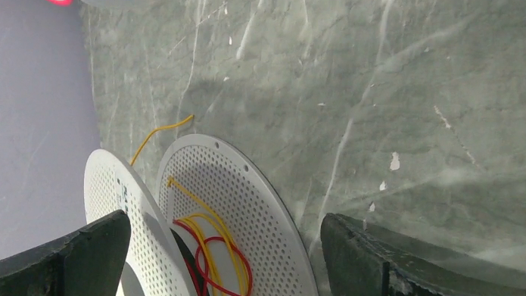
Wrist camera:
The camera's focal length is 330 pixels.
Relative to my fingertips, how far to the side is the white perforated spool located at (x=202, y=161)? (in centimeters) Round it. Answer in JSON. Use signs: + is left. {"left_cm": 2}
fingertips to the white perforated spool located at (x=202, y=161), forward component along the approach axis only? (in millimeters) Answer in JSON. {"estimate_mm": 73}
